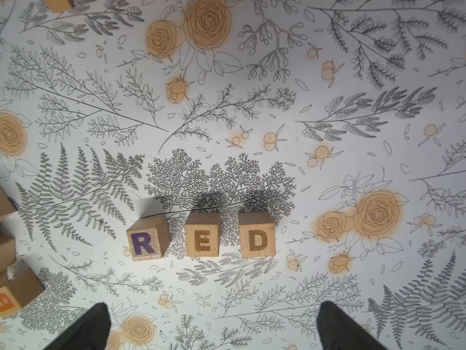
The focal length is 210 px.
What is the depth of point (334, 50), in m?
0.172
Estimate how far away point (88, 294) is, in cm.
24.4
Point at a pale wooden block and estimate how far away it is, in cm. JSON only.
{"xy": [202, 223], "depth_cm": 18.8}
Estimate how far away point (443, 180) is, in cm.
18.7
